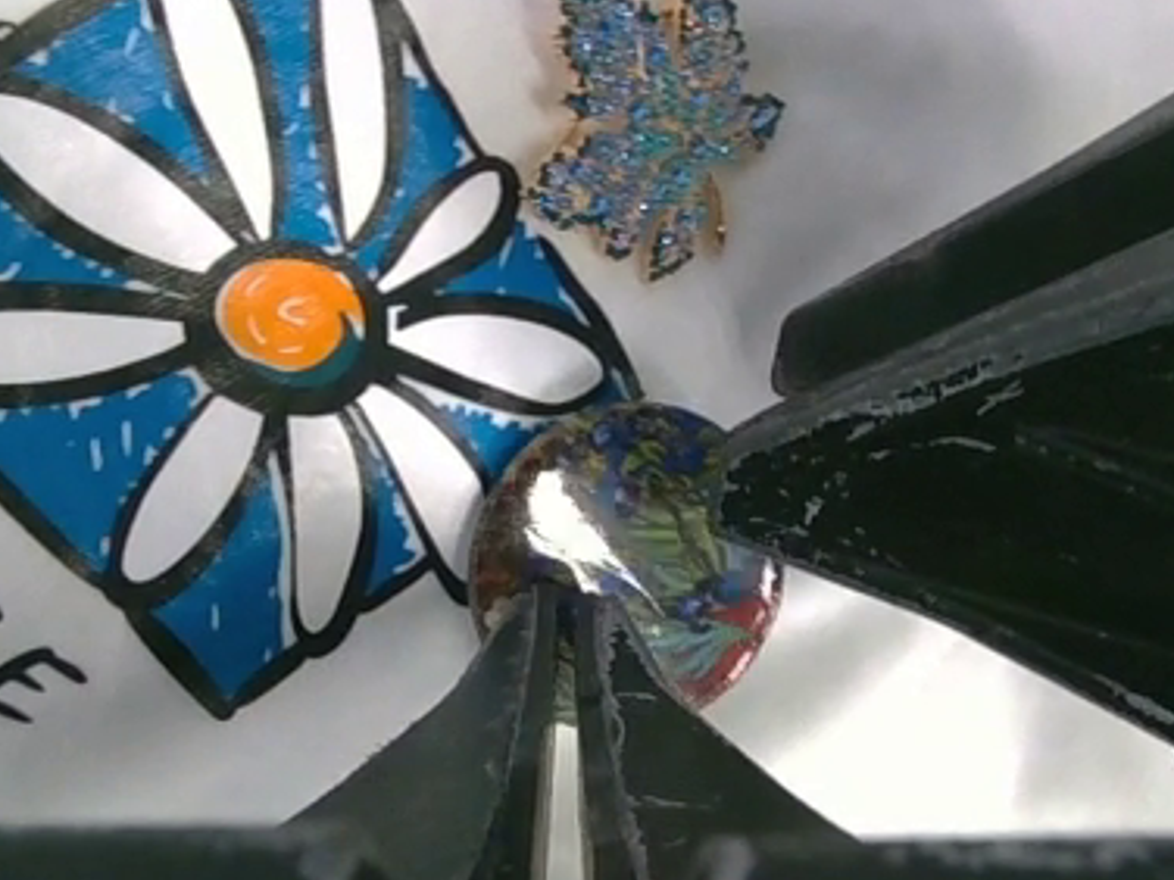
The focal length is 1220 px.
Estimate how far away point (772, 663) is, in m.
0.171
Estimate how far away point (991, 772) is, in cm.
20.0
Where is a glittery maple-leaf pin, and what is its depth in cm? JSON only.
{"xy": [666, 113], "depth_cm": 15.8}
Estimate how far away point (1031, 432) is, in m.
0.113
